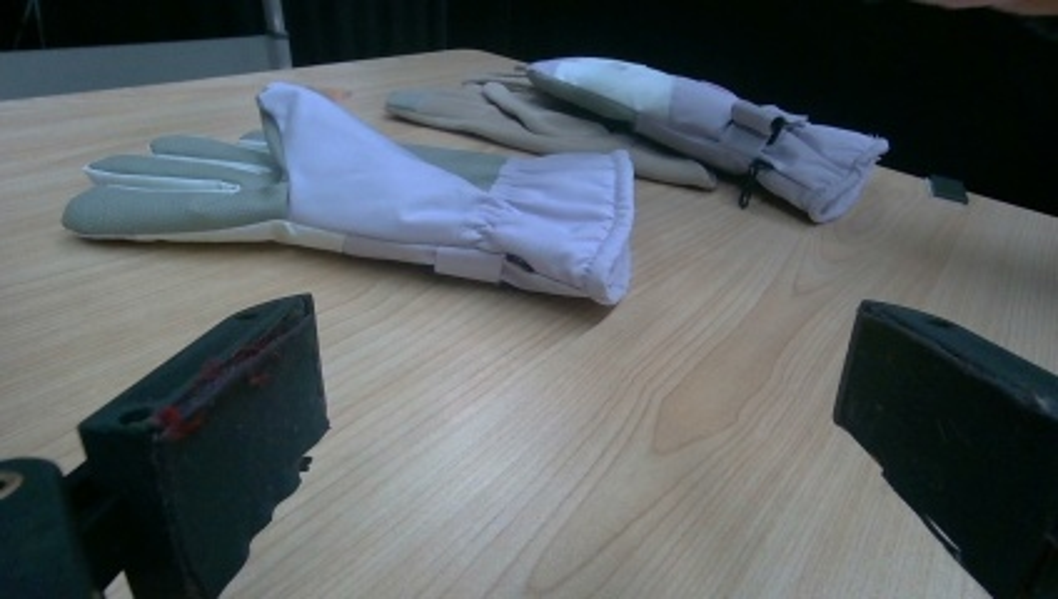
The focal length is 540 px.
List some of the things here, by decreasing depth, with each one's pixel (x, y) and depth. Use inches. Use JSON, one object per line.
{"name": "white and grey glove", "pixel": [819, 170], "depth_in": 12.3}
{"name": "white and grey glove", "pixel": [328, 180], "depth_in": 8.8}

